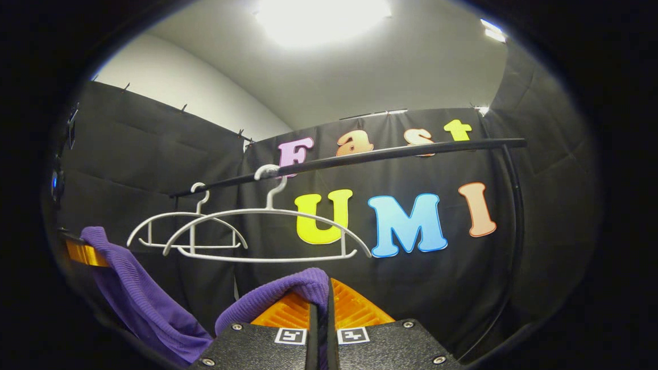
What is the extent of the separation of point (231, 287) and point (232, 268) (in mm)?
150

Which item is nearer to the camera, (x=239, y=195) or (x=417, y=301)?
(x=417, y=301)

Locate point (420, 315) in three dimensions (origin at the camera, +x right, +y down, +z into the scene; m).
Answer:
(0.379, 0.582, 0.475)

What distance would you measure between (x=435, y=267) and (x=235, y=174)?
1.415 m

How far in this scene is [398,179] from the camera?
2.767 ft

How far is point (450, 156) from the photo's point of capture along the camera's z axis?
798 millimetres

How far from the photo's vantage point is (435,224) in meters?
0.660

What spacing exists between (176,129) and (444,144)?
1411 millimetres

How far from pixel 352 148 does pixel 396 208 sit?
0.489 meters

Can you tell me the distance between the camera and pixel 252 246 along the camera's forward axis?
36.32 inches

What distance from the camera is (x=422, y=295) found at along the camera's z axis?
0.523 m

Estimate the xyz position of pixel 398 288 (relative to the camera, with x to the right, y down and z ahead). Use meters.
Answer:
(0.281, 0.458, 0.573)

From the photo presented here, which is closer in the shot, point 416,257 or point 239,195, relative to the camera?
point 416,257

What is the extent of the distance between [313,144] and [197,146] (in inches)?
32.79

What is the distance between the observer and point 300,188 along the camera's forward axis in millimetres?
1034

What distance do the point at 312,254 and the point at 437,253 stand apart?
561 mm

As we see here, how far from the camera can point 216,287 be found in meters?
0.783

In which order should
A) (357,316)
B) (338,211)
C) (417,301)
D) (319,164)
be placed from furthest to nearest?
(338,211) > (417,301) > (319,164) > (357,316)

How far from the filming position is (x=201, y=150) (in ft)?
3.401

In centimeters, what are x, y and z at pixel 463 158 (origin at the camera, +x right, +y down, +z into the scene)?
(71.4, -17.3, 76.3)

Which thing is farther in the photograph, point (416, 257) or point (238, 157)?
point (238, 157)

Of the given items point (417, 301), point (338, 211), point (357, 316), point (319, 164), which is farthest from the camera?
point (338, 211)

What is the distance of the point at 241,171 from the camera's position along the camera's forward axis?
1285 mm
